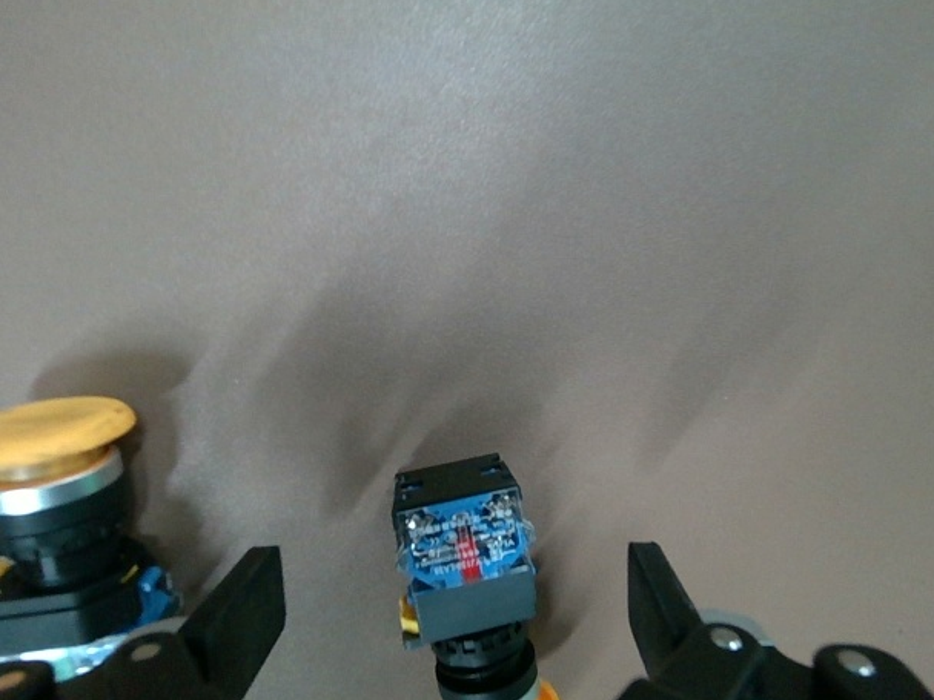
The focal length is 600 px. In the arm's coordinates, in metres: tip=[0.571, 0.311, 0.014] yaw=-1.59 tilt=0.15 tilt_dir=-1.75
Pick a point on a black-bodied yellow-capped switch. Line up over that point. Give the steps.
Black-bodied yellow-capped switch: at (464, 564)
Spot straight below the gripper: (455, 556)
Error right in the image ≈ 0.001 m
Error up in the image ≈ 0.002 m
Image right, in the arm's axes = (cos(yaw), sin(yaw)) = (cos(-1.59), sin(-1.59)) = (-0.019, -1.000)
Image up, in the arm's axes = (-sin(yaw), cos(yaw)) = (1.000, -0.019)
Move = error right × image right + error up × image up = 0.001 × (-0.019, -1.000) + 0.002 × (1.000, -0.019) = (0.002, -0.001) m
New position = tip + move = (0.571, 0.311) + (0.002, -0.001) = (0.573, 0.310) m
Length of the move = √(0.002² + (-0.001)²) = 0.002 m
Lined up before the move (within 0.02 m)? 0.002 < 0.02, so yes
